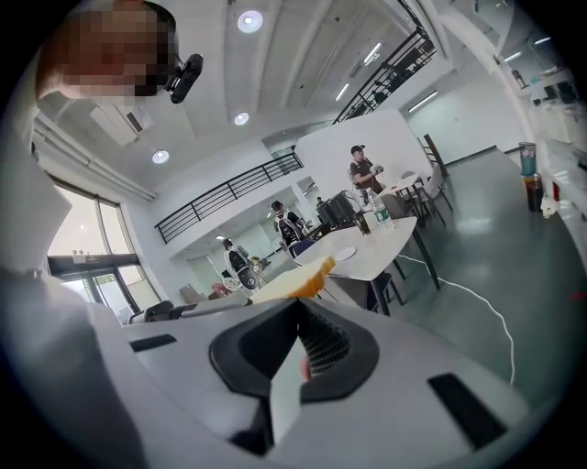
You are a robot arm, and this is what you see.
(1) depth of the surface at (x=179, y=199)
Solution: Around 13.1 ft
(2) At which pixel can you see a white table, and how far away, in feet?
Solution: (x=391, y=250), 2.1 ft
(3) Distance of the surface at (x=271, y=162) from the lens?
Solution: Around 17.1 ft
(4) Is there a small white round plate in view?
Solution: Yes
